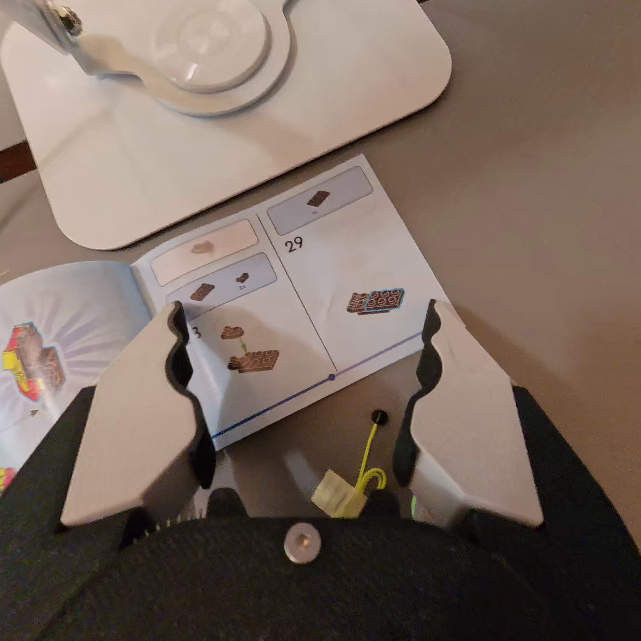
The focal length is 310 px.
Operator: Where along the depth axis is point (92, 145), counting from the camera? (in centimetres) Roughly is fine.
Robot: 17
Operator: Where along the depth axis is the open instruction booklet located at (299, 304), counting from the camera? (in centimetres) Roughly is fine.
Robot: 15
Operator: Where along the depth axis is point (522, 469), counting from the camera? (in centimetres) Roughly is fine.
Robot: 7
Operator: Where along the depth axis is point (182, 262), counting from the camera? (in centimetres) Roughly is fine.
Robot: 15
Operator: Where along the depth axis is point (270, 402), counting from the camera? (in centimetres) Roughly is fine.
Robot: 14
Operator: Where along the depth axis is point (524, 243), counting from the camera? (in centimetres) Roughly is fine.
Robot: 16
